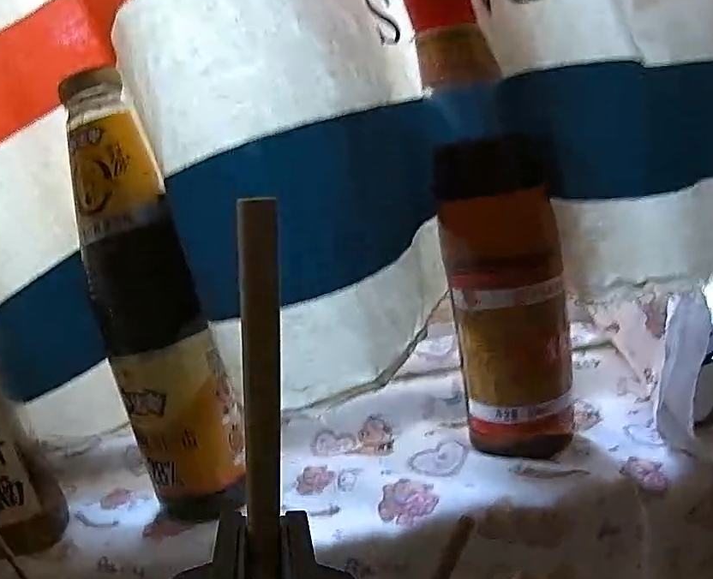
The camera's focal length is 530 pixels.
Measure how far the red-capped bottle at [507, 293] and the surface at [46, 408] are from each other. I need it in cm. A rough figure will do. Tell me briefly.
The 3D distance between the red-capped bottle at [507, 293] and the surface at [46, 408] comes to 27 centimetres.
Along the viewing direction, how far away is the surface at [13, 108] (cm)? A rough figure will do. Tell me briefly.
The surface at [13, 108] has a depth from the camera of 23 centimetres.
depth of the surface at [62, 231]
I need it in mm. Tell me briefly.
From where the picture was taken, the surface at [62, 231] is about 254 millimetres away.
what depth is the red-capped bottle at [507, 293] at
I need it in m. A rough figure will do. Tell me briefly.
In this image, the depth of the red-capped bottle at [507, 293] is roughly 0.25 metres.
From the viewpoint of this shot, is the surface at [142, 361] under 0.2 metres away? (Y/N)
N.
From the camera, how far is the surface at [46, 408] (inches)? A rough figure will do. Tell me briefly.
The range from the camera to the surface at [46, 408] is 11 inches.
